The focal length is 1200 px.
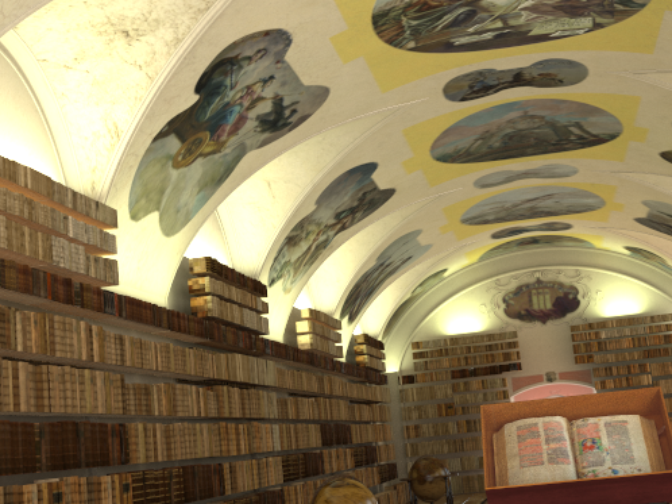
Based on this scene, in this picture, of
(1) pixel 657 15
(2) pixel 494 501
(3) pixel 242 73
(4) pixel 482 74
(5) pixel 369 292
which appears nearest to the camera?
(2) pixel 494 501

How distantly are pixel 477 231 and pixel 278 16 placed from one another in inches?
792

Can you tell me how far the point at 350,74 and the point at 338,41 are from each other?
58.2 inches

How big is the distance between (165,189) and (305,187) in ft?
18.2

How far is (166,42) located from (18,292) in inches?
146

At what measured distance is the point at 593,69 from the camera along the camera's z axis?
19437mm

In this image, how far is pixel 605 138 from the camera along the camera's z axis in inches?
946

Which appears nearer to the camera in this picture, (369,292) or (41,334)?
(41,334)

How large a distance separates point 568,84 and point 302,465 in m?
8.85

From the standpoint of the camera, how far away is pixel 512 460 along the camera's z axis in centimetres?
797

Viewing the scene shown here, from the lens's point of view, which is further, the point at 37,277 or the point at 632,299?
the point at 632,299

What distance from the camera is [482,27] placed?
17.2m

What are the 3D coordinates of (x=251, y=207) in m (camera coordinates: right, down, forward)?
(-1.53, -0.81, 21.73)

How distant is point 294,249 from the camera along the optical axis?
23.6 metres

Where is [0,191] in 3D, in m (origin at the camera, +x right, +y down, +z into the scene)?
(-3.17, -0.58, 11.33)

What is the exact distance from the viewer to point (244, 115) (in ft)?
54.5

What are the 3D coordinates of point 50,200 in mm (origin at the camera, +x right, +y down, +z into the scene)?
(-2987, -540, 12528)

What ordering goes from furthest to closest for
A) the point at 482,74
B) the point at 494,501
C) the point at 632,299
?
the point at 632,299
the point at 482,74
the point at 494,501

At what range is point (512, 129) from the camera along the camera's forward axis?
23.2m

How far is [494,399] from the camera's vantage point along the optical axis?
37.8 metres

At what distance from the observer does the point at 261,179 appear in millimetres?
21231

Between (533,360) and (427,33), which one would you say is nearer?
(427,33)

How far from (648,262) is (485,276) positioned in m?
5.21
